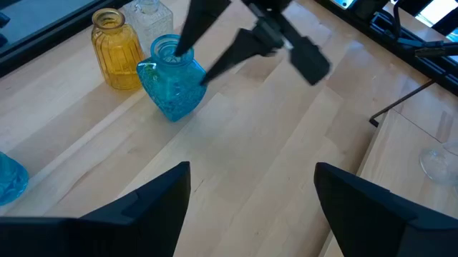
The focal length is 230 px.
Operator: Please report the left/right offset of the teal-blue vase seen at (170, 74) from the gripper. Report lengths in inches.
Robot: Best guess: 3.2 inches to the left.
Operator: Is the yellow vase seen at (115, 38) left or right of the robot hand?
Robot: Should be left.
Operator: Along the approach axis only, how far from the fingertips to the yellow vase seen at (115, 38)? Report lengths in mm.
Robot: Still 208 millimetres.
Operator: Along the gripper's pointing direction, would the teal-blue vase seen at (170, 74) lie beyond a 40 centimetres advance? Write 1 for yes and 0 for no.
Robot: 0
